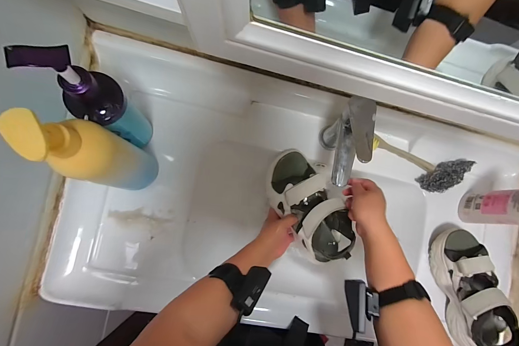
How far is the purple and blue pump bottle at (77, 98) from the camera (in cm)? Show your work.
Edge pixels: (9, 45), (148, 144)
Actual size ≈ 24.4 cm
Apparent size = √((148 − 9)² + (144 − 45)²) = 171 px
Focal length ≈ 250 px
Depth = focal length × actual size ÷ apparent size = 250 × 24.4 ÷ 171 = 35.7 cm
